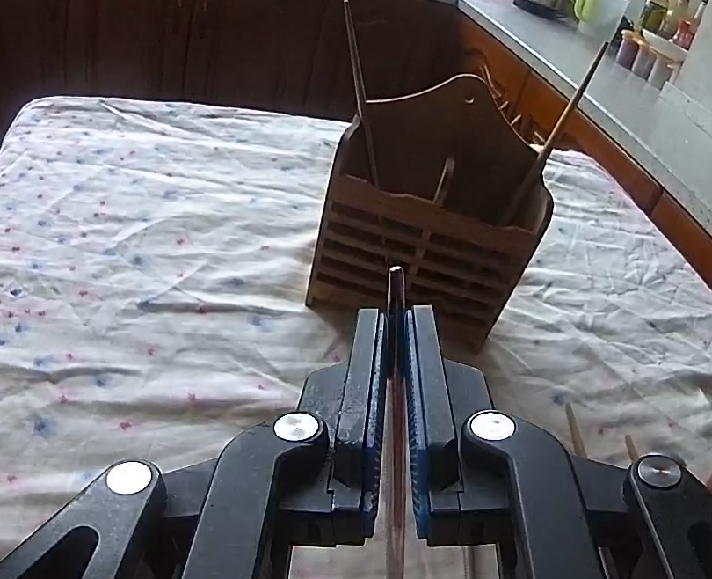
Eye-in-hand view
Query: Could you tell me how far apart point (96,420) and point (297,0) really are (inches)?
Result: 50
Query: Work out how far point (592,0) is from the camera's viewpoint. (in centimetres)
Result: 122
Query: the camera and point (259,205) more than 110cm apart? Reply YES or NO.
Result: NO
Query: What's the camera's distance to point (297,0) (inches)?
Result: 50
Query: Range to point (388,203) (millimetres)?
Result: 350
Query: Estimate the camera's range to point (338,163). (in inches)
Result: 13
